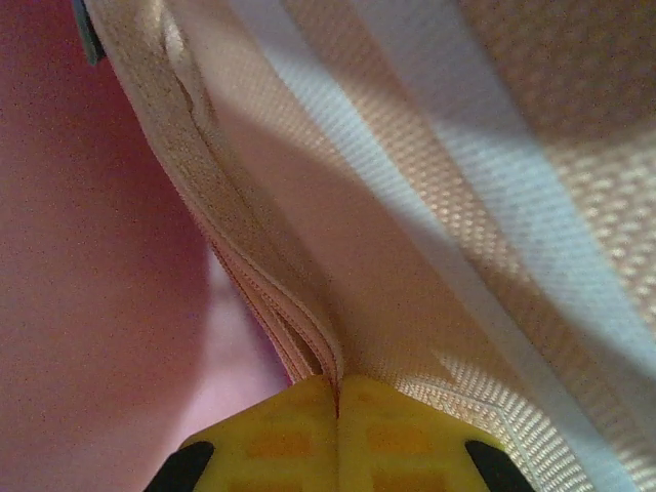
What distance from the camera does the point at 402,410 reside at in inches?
2.87

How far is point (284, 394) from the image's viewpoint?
8.1 cm

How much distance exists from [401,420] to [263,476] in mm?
25

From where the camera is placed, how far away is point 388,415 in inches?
2.80

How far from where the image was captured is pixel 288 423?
70mm

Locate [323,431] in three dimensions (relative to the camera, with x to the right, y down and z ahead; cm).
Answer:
(-0.1, 3.0, 6.7)

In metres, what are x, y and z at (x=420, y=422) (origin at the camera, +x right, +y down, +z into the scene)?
(0.016, 0.029, 0.069)

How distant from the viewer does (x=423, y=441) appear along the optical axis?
2.46 inches

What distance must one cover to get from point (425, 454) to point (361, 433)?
1.1 centimetres

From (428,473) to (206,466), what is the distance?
0.032m

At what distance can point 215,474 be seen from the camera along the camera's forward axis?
0.056m

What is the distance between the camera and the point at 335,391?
3.23 inches

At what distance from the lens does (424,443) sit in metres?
0.062

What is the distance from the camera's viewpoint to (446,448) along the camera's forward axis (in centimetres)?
6.1

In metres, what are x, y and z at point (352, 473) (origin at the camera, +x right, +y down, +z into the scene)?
(0.003, 0.031, 0.056)
